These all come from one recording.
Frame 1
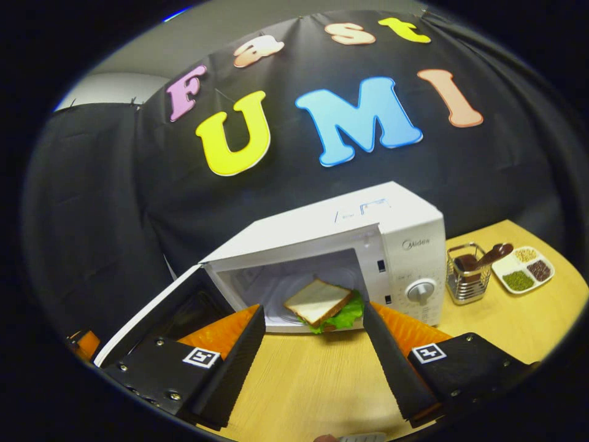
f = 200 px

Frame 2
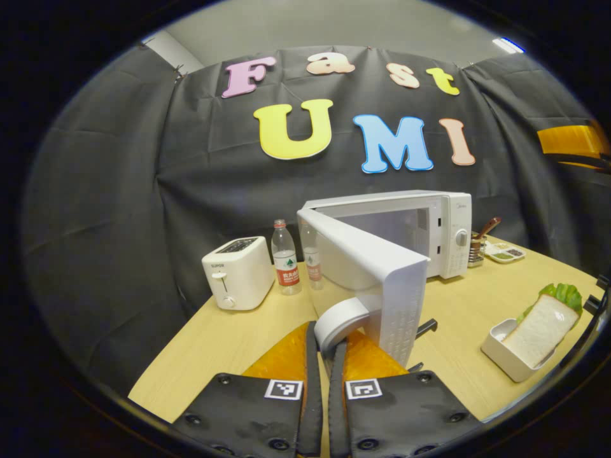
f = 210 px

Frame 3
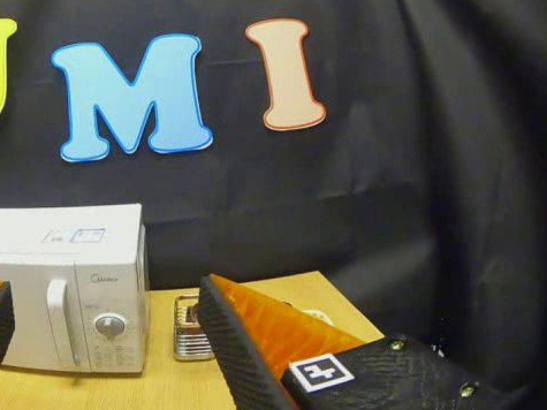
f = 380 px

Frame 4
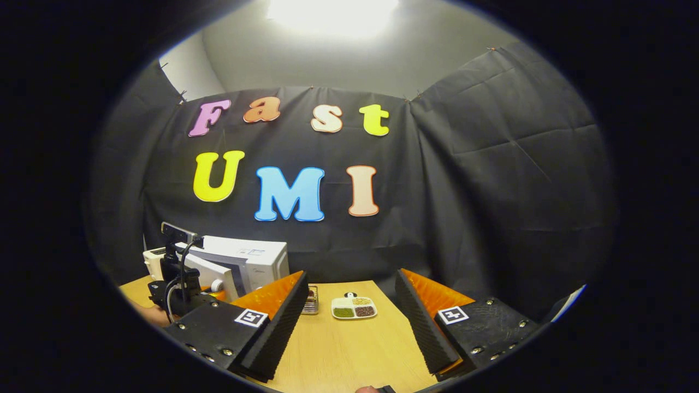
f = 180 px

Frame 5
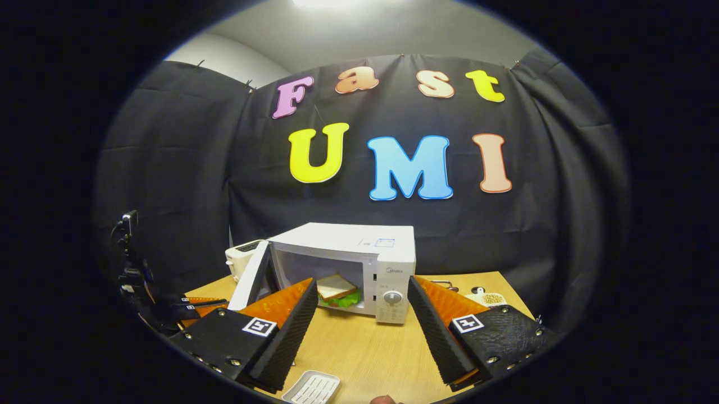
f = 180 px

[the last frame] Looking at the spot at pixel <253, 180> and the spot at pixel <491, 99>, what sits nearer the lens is the spot at pixel <491, 99>.
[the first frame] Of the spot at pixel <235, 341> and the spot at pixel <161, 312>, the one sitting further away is the spot at pixel <161, 312>.
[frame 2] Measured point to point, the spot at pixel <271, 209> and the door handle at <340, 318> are 734 millimeters apart.
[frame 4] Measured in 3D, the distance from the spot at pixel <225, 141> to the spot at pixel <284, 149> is 374 millimeters.
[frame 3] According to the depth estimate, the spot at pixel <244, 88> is 815 millimeters from the camera.
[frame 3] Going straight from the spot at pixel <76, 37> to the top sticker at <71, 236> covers 535 millimeters.
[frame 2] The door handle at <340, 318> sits 111 millimeters from the camera.
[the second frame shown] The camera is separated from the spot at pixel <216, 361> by 295 millimeters.
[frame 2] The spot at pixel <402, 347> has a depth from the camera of 105 millimeters.
